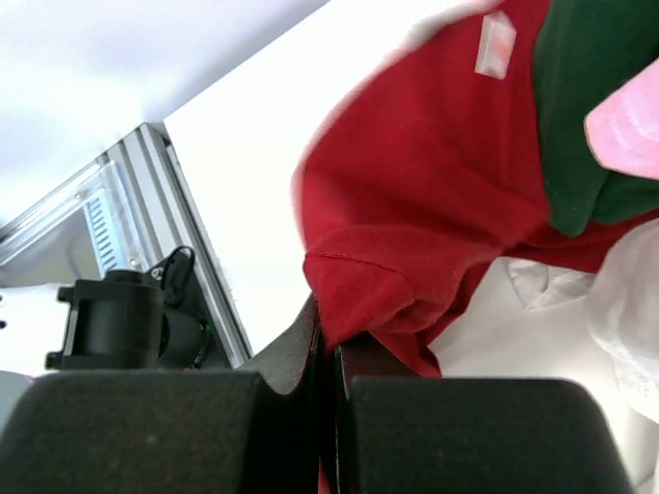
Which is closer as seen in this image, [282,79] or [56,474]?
[56,474]

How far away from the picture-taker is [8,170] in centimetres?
51.0

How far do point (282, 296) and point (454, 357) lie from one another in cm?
17.4

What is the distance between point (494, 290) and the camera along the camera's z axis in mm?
345

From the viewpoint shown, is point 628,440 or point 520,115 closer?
point 520,115

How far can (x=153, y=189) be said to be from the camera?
50.8cm

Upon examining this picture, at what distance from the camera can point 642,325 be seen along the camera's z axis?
14.3 centimetres

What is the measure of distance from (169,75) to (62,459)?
1.875 feet

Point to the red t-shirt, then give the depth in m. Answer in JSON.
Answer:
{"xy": [432, 185], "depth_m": 0.166}

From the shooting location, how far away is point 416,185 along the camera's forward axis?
0.539ft

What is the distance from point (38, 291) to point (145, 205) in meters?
0.247

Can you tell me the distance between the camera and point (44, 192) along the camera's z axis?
0.561 metres

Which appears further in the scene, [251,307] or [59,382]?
[251,307]

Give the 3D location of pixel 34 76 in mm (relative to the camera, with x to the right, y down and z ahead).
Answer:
(-328, -190, 436)

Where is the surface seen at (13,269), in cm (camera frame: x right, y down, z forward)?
(-44.4, 2.7, 55.2)

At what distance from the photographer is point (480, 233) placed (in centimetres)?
17.5

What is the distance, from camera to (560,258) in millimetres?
309

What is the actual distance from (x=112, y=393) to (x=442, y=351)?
1.112ft
